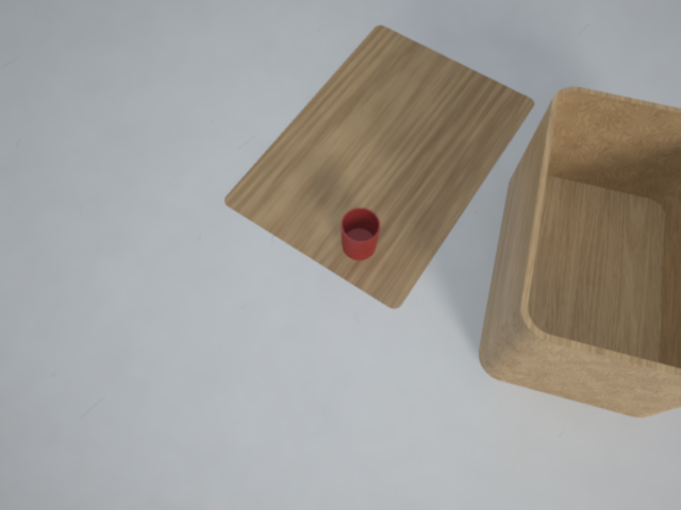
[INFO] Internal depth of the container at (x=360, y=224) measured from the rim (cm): 3.7 cm
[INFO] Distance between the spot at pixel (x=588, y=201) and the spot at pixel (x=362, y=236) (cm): 22.8 cm
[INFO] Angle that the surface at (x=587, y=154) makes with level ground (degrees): 90°
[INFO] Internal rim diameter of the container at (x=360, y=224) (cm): 3.2 cm
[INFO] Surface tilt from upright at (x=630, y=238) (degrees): 90°
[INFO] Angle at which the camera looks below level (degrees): 66°
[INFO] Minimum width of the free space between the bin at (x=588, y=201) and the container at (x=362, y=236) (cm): 11.0 cm
